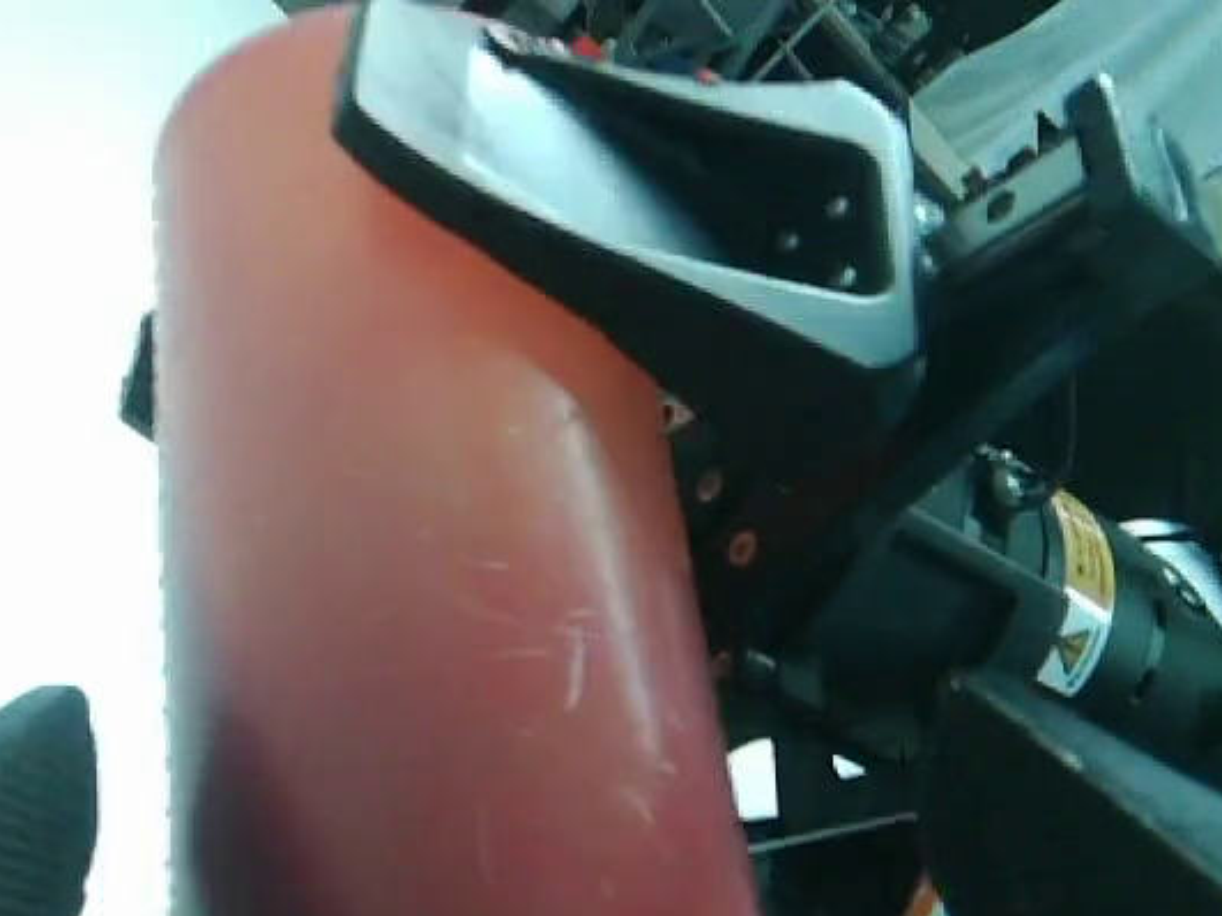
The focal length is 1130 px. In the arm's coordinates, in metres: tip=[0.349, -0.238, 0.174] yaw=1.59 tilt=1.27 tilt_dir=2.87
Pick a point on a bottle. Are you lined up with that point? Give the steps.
Bottle: at (440, 689)
Where the gripper would land if lowered straight down: (520, 803)
Error right in the picture ≈ -0.021 m
Error up in the picture ≈ -0.002 m
Picture right, in the arm's axes = (cos(yaw), sin(yaw)) = (cos(1.59), sin(1.59)) = (-0.019, 1.000)
Picture up, in the arm's axes = (-sin(yaw), cos(yaw)) = (-1.000, -0.019)
Move = error right × picture right + error up × picture up = -0.021 × (-0.019, 1.000) + (-0.002) × (-1.000, -0.019) = (0.002, -0.021) m
New position = tip + move = (0.349, -0.238) + (0.002, -0.021) = (0.351, -0.259) m
Distance to move = √(0.002² + (-0.021)²) = 0.021 m
Lined up (within 0.02 m)? 0.021 ≥ 0.02, so no
